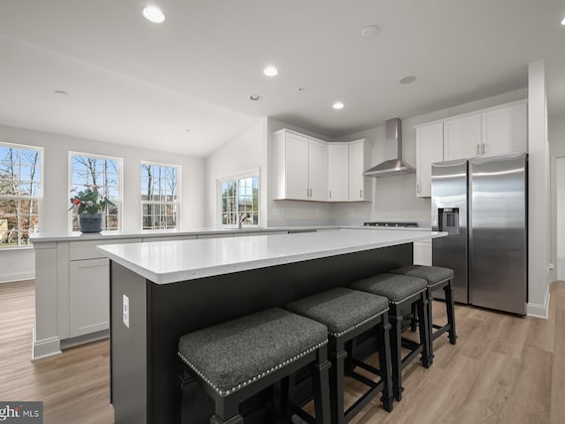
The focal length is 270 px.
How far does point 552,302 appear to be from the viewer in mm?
3260

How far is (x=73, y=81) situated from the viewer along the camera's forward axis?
3486 mm

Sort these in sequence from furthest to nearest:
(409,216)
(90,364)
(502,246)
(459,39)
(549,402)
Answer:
1. (409,216)
2. (502,246)
3. (459,39)
4. (90,364)
5. (549,402)

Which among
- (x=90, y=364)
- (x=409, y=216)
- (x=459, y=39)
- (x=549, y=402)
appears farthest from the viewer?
(x=409, y=216)

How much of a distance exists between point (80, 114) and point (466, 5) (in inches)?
198

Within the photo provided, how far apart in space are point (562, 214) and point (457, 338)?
21.2ft

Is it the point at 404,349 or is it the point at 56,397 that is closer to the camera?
the point at 56,397

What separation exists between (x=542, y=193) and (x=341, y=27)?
8.77 ft

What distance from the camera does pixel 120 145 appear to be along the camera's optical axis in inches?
217

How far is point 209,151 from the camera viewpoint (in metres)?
6.22

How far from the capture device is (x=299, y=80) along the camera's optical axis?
3.31 m

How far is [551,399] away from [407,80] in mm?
3147

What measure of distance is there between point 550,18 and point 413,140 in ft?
7.27

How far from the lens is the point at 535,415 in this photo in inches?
56.2

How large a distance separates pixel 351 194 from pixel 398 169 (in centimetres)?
104

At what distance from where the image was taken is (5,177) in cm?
464

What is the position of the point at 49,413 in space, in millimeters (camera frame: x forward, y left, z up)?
(1534, 1270, -1100)

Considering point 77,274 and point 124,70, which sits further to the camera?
point 124,70

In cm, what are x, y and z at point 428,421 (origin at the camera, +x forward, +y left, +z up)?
(140, -77, -110)

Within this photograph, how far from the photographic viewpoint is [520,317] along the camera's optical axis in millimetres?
2805

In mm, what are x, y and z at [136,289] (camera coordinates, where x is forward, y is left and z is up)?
(1091, 571, -304)

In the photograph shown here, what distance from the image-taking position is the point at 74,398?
166 cm
